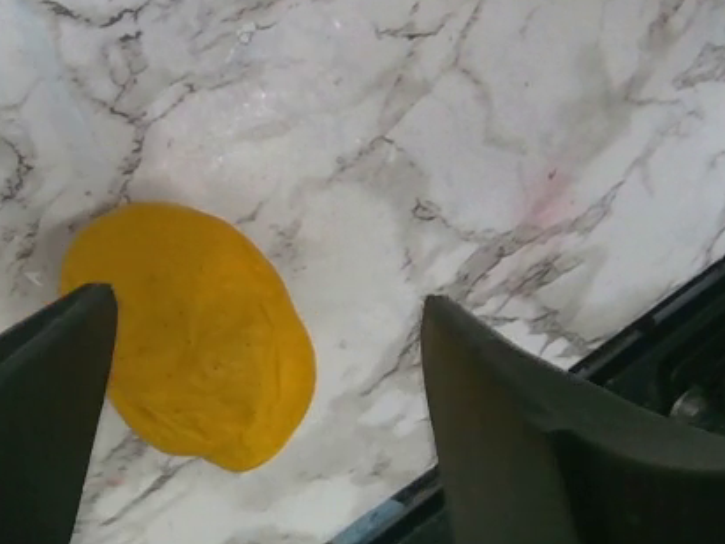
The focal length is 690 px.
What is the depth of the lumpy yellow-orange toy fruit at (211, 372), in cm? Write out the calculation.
Actual span ≈ 8.8 cm
Edges: (131, 204), (256, 466)
Span in the image = √((256 − 131)² + (466 − 204)²) = 290 px
Distance from the camera = focal length × actual span ÷ span in the image = 690 × 8.8 ÷ 290 = 20.9 cm
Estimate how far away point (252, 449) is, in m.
0.206
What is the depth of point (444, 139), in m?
0.270
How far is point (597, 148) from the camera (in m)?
0.310
